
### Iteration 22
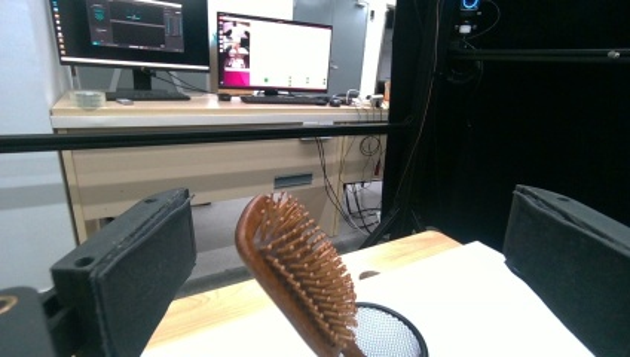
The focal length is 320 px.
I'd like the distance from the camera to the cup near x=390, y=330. 28.6 centimeters
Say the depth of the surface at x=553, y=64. 111.2 centimeters
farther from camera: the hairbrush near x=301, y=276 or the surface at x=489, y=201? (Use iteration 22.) the surface at x=489, y=201

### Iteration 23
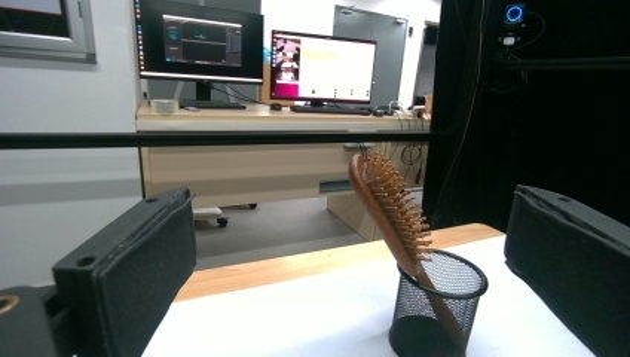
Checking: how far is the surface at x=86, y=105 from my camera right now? 113.5 centimeters
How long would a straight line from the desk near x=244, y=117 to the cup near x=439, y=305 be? 121.8 centimeters
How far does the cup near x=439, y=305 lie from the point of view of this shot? 30.4 centimeters
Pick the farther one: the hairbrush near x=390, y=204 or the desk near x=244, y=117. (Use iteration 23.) the desk

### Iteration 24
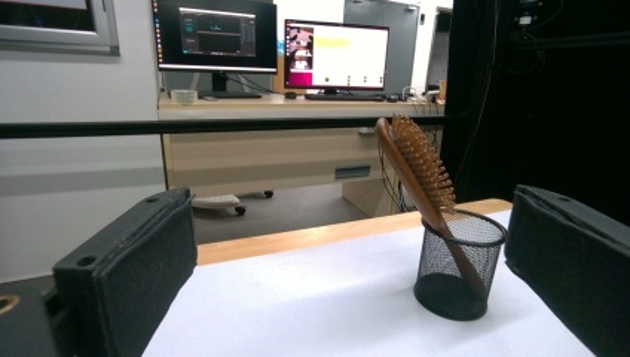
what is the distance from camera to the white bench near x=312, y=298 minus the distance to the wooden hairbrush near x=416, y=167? 6.5 centimeters
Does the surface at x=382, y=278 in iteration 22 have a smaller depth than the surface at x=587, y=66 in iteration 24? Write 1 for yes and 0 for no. 1
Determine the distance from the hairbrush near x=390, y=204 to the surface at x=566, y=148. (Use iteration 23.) 135.7 centimeters

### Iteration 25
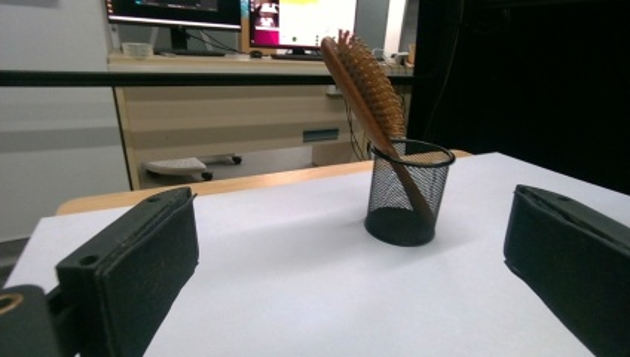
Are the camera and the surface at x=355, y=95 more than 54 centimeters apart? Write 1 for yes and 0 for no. 0
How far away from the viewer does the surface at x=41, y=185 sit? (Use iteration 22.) 107.8 centimeters
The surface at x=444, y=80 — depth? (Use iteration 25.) 146.5 centimeters
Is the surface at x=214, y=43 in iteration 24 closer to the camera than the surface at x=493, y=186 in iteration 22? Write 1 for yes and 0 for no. 0
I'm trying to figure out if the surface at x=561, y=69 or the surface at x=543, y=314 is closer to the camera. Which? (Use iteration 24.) the surface at x=543, y=314
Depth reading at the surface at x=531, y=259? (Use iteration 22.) 8.4 centimeters
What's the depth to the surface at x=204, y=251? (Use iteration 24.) 50.1 centimeters
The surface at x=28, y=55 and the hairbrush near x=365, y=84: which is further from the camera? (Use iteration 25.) the surface at x=28, y=55
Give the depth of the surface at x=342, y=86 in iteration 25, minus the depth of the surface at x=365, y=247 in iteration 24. -19.5 centimeters
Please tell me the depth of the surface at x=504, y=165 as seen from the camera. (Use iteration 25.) 63.5 centimeters
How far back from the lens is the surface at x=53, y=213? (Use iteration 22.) 112.0 centimeters
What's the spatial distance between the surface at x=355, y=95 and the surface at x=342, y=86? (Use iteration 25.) 1.5 centimeters
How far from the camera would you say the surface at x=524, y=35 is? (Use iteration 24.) 136.6 centimeters
